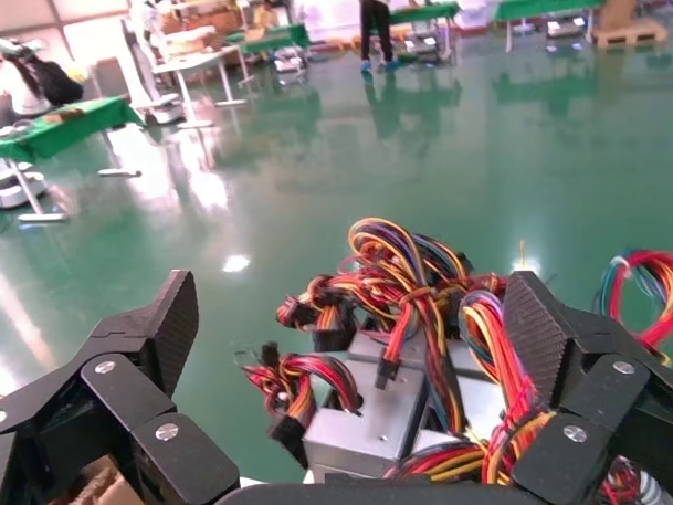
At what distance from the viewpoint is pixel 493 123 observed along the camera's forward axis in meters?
3.845

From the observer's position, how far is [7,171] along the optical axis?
3.807m

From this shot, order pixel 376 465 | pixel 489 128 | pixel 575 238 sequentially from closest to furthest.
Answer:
pixel 376 465 → pixel 575 238 → pixel 489 128

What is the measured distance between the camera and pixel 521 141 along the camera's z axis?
3463mm

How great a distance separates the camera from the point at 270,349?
0.383 m

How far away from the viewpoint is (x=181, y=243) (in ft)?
9.755

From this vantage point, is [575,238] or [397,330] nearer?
[397,330]

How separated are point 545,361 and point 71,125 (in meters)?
4.073

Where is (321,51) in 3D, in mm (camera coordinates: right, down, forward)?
(-233, -2918, 6990)

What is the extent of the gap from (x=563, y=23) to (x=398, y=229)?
262.17 inches

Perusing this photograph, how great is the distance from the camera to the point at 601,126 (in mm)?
3400

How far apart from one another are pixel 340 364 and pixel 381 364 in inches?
1.39

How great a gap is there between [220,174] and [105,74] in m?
3.895

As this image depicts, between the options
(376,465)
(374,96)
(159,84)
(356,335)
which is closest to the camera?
(376,465)

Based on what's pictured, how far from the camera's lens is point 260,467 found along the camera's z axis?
4.970 ft

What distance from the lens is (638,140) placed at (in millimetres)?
3134

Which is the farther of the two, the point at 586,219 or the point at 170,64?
the point at 170,64

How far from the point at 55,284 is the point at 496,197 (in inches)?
104.52

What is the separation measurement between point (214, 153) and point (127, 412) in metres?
4.551

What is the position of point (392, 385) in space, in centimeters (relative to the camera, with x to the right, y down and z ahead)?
(4.0, 9.4, 34.3)

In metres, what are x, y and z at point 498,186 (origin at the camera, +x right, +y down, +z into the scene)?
(0.993, -0.407, 2.996)

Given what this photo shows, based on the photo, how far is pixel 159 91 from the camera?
20.279ft

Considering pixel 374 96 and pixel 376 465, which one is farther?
pixel 374 96
